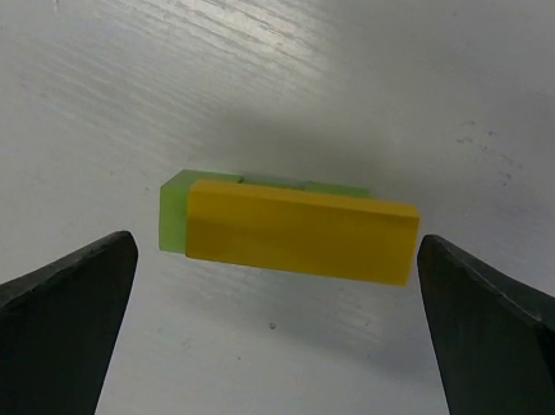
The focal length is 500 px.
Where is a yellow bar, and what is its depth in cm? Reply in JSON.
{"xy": [261, 226], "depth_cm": 16.7}
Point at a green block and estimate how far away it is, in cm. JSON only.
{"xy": [175, 188], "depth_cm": 17.8}
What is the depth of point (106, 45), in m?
0.192
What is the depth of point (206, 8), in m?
0.185
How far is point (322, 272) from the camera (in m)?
0.169
